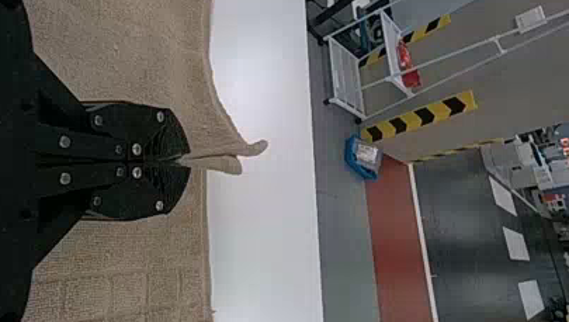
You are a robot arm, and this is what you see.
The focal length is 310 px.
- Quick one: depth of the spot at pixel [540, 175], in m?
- About 7.16 m from the camera.
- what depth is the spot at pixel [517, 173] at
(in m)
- 6.52 m, roughly.
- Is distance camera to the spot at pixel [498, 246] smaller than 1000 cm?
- Yes
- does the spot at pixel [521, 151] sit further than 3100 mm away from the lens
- Yes
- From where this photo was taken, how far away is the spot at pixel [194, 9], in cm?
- Roughly 35 cm from the viewpoint.
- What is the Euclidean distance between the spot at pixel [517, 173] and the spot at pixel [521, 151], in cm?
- My estimate is 98 cm.
